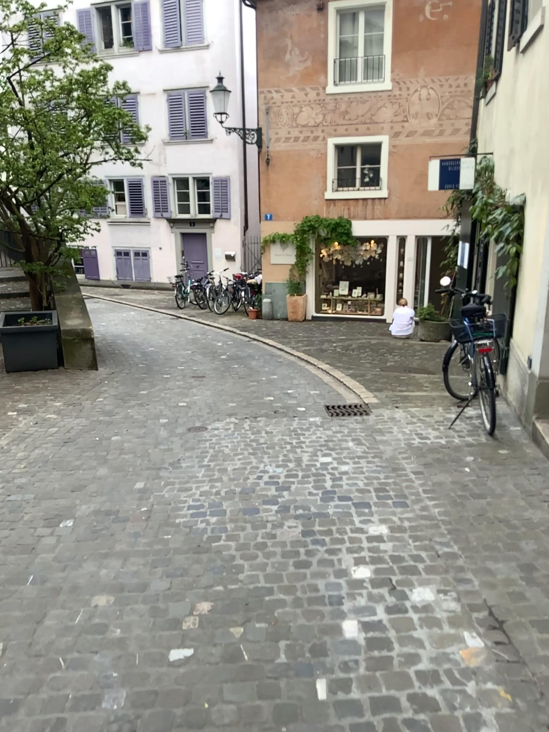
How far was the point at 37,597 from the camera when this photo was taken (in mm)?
2688

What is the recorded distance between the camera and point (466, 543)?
9.94ft

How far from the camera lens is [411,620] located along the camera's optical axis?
7.94 feet

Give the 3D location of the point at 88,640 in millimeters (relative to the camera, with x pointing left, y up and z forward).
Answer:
(727, -1112, 2379)

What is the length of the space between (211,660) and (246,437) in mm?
2658

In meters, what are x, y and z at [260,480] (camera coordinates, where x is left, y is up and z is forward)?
(0.09, -0.80, 3.97)

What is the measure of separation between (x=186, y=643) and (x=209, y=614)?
0.65 feet

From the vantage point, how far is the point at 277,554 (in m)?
3.00

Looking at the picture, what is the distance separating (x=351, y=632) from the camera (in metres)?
2.37

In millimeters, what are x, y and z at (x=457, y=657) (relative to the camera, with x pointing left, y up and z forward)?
(-669, -1088, 2195)

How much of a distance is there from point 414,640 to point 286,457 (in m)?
2.15

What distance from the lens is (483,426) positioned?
196 inches

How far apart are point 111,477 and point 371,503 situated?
174 centimetres

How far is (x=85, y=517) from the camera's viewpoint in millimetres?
3479

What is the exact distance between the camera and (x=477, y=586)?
2645 mm

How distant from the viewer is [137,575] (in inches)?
112
